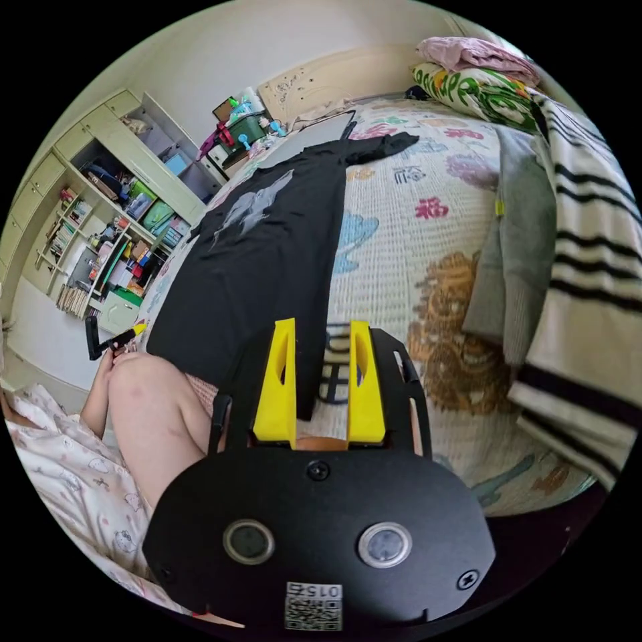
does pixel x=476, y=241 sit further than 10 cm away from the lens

Yes

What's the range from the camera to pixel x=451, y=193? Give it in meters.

0.243 m

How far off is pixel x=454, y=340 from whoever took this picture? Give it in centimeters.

18.0 cm

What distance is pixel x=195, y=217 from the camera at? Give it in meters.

2.379 m

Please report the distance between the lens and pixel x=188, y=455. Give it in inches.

9.9 in

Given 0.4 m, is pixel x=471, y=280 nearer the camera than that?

Yes

